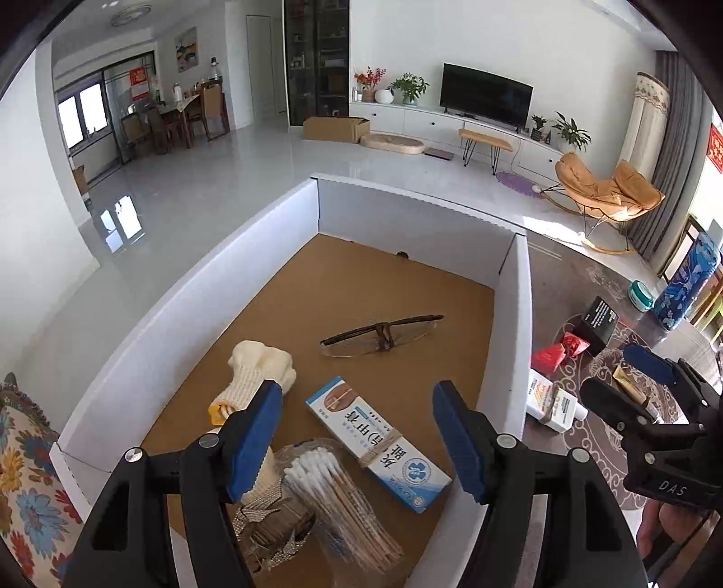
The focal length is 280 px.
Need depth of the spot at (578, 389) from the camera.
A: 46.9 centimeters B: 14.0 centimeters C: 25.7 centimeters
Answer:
C
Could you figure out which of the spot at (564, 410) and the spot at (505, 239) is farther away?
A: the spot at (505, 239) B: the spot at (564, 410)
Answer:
A
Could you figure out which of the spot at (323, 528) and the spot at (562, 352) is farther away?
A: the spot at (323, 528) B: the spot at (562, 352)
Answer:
B
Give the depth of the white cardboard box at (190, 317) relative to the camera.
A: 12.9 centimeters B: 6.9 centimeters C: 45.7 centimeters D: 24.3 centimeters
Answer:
D
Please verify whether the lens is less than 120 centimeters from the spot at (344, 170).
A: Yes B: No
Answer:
B
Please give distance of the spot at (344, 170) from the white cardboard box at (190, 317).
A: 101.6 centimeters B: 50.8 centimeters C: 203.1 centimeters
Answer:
C
